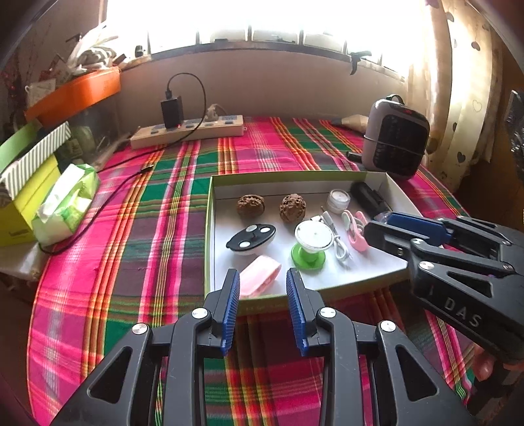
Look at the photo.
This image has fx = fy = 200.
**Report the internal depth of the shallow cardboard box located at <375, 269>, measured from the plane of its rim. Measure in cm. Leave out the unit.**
3.5

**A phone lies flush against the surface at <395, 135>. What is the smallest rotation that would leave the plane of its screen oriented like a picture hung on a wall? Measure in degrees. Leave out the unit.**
6

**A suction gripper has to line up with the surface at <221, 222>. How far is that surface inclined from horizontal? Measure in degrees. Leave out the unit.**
1

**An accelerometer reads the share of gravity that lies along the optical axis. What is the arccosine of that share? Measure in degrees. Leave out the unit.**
46

